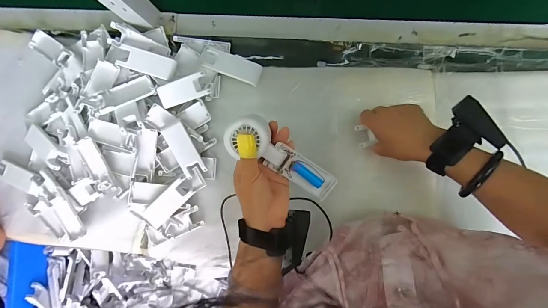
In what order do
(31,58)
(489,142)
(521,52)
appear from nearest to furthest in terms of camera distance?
(489,142)
(521,52)
(31,58)

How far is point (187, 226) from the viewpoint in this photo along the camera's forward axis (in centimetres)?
53.7

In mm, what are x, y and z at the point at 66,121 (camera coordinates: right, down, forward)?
(-375, -58, 539)

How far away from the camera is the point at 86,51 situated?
54.5 centimetres

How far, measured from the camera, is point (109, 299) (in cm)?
71.9

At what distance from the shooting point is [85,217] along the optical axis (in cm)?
54.7

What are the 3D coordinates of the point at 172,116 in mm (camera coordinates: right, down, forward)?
(-178, -66, 522)

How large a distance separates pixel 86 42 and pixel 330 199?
0.53 m

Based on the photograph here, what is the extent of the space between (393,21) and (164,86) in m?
0.42

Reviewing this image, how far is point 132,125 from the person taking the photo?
515 millimetres

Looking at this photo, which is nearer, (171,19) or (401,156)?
(401,156)

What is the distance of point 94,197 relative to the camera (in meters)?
0.54

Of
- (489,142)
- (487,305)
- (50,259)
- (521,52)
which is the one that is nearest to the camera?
(487,305)

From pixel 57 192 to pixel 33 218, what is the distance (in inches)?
4.10

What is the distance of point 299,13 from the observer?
0.60m

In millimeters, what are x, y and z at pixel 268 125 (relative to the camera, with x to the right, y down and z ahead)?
(-7, -39, 416)

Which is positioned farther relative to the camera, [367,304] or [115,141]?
[115,141]

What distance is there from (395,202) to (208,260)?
0.39 m

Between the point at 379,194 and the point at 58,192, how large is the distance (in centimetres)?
56.6

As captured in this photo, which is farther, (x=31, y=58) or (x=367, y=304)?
(x=31, y=58)

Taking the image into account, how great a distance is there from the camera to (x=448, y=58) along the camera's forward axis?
0.51m

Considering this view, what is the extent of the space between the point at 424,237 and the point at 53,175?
597 millimetres

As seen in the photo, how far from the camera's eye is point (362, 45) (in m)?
0.53
